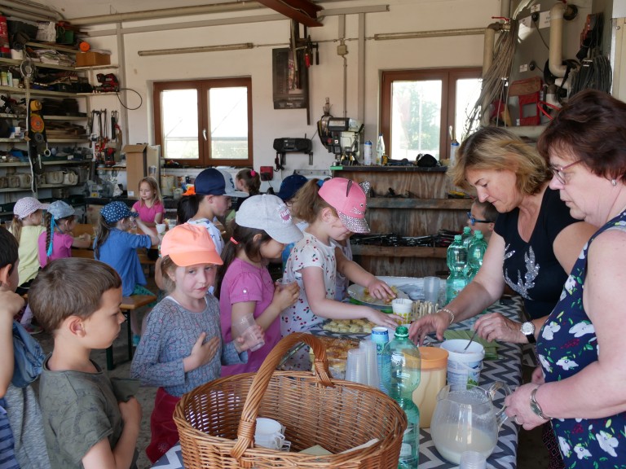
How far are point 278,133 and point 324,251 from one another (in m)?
5.46

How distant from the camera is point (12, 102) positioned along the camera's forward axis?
7738mm

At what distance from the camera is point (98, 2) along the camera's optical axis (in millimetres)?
7711

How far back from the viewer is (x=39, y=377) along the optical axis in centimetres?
146

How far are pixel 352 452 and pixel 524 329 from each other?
1004 mm

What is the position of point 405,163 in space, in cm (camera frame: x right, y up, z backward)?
(89, 68, -509)

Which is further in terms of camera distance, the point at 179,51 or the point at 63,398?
the point at 179,51

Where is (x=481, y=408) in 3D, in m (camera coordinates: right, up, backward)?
(0.41, -0.42, -1.29)

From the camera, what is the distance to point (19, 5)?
7.66m

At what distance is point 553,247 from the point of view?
1.77 meters

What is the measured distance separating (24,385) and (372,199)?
3.57 m

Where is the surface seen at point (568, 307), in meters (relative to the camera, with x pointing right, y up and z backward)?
(0.57, -0.16, -1.18)

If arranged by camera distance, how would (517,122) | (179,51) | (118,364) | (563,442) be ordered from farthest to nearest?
1. (179,51)
2. (517,122)
3. (118,364)
4. (563,442)

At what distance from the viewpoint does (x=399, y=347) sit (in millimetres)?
1398

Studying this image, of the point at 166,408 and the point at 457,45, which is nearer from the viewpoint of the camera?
the point at 166,408

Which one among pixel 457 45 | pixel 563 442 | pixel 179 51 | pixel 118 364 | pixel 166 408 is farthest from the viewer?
pixel 179 51

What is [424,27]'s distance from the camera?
6.72m

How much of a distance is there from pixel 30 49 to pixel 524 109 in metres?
6.99

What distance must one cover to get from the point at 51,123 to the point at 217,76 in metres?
2.75

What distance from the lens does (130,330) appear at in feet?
13.4

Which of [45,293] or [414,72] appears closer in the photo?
[45,293]

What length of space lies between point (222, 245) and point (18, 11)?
6675mm

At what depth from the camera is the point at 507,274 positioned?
6.64 ft
